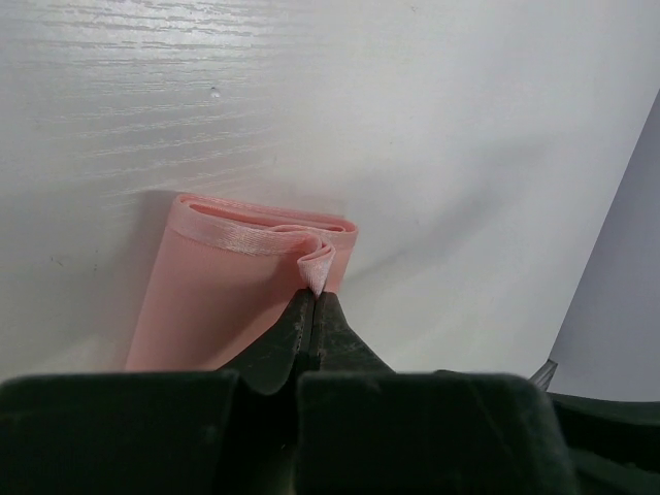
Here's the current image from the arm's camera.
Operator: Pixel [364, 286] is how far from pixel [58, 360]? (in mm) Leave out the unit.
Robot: 142
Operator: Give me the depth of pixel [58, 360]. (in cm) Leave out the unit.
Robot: 12.6
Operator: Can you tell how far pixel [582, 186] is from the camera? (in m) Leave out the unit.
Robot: 0.409
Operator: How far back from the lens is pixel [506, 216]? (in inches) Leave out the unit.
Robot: 12.2
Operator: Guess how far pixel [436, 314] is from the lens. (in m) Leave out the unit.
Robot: 0.297
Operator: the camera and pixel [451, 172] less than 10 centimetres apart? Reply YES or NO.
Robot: NO
